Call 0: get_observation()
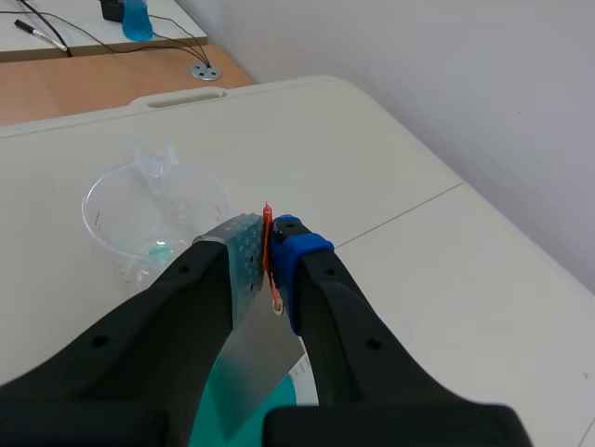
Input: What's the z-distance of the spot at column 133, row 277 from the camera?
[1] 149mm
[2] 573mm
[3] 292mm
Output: [3] 292mm
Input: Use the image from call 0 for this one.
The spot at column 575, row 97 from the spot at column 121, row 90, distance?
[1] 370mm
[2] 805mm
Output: [2] 805mm
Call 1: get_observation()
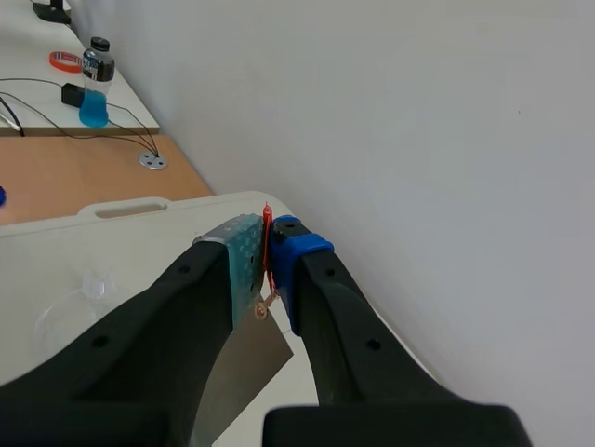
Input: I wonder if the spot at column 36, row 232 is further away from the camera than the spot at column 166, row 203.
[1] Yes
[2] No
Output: [2] No
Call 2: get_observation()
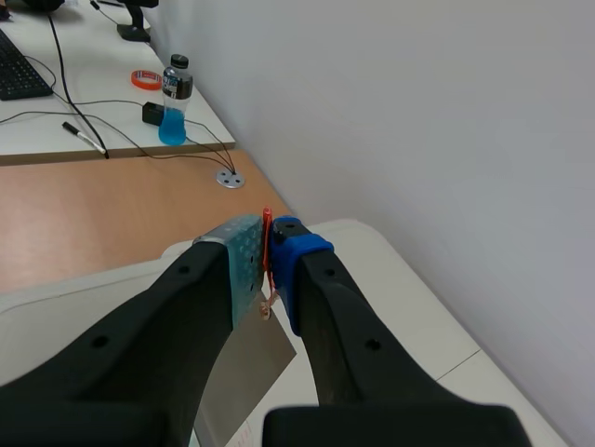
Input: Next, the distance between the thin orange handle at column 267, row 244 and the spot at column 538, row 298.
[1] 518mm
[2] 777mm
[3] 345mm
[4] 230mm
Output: [1] 518mm
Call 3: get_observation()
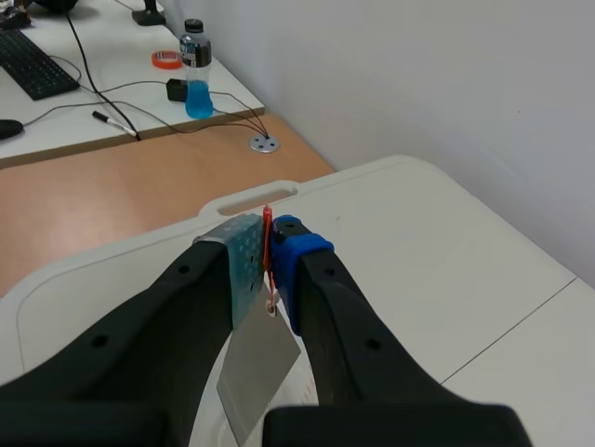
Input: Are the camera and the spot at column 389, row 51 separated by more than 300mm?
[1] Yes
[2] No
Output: [1] Yes
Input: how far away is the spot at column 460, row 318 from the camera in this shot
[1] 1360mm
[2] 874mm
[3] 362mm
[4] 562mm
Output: [3] 362mm
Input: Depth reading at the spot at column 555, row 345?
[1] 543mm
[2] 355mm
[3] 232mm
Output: [2] 355mm
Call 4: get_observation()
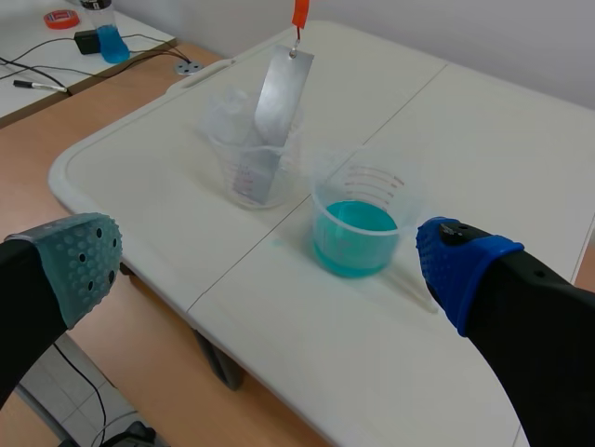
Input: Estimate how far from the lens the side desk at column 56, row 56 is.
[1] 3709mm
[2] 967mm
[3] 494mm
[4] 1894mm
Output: [2] 967mm
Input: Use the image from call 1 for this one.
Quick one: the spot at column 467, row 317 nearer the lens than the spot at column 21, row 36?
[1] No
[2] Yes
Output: [2] Yes
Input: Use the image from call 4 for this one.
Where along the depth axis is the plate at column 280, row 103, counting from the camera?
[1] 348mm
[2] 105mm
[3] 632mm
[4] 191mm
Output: [1] 348mm
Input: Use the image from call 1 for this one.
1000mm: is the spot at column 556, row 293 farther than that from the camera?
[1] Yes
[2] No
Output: [2] No
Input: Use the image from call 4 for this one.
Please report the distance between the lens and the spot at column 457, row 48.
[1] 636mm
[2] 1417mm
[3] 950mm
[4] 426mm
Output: [1] 636mm
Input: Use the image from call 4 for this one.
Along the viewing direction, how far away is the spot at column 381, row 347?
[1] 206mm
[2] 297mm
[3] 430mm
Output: [2] 297mm
